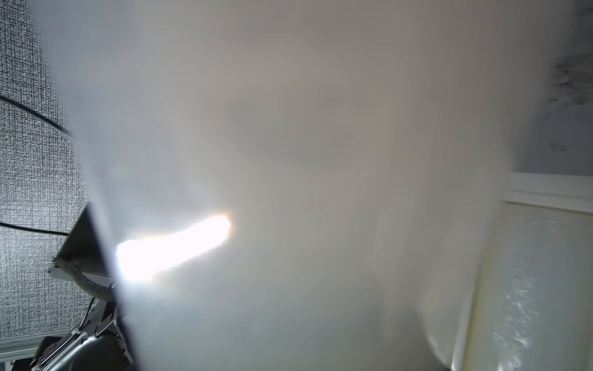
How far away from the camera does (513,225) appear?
146 mm

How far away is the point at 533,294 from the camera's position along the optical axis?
0.13m

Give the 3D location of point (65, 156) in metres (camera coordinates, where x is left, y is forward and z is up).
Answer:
(0.544, 0.501, 0.057)

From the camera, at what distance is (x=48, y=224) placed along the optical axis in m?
0.52

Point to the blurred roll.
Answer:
(288,143)

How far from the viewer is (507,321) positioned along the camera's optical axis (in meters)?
0.14

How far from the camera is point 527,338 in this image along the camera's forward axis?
134 mm

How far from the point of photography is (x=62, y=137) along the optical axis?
0.49 meters

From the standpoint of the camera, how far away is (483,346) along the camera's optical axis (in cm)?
15.1

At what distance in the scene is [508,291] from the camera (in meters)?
0.14
